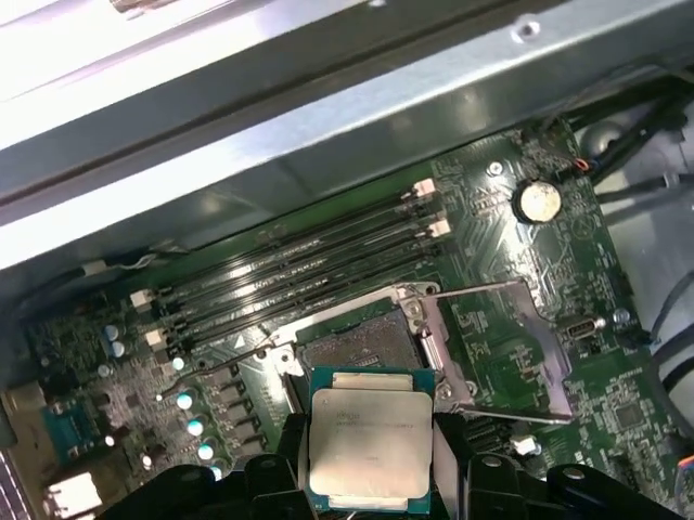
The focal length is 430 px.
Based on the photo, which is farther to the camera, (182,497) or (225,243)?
(225,243)

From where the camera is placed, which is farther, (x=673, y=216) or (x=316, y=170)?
(x=673, y=216)

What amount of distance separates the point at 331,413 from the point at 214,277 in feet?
0.348

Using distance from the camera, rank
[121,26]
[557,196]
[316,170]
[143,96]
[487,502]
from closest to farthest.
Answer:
[143,96] → [487,502] → [316,170] → [557,196] → [121,26]

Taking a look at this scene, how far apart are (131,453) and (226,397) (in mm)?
64

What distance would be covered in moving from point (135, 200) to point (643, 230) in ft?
0.843

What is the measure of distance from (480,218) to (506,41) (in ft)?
0.514

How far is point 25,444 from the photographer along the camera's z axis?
20.5cm

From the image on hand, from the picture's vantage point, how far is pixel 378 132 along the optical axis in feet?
0.422

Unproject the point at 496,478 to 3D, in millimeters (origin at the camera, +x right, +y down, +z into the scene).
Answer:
(36, 50, 101)

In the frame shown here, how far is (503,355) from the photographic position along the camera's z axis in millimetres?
225

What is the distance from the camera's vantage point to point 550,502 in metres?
0.103

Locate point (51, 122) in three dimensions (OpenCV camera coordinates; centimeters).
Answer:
(-5.0, -2.4, 7.2)

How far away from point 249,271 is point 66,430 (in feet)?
0.419

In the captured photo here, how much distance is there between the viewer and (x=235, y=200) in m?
0.157

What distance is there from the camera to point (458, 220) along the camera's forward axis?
0.727 feet

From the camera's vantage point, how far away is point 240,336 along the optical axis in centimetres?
22.6

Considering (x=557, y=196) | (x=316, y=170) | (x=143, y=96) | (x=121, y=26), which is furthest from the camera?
(x=121, y=26)

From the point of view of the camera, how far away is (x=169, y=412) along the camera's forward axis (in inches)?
9.06

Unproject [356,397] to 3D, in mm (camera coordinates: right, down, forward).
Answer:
(4, 46, 153)

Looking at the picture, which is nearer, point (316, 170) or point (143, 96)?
point (143, 96)

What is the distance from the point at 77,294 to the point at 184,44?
14.9 cm

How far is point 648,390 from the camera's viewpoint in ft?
0.735
